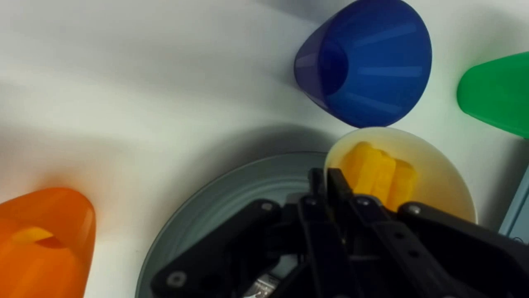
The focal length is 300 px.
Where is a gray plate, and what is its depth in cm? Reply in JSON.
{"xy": [181, 236], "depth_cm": 23.7}
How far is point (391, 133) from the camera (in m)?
0.182
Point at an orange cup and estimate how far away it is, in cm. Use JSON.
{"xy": [61, 258], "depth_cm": 21.9}
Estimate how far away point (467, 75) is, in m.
0.292
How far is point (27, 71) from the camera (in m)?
0.208
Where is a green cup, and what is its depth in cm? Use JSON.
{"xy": [498, 95], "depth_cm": 25.1}
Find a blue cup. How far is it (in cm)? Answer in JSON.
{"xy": [372, 68], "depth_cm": 22.0}
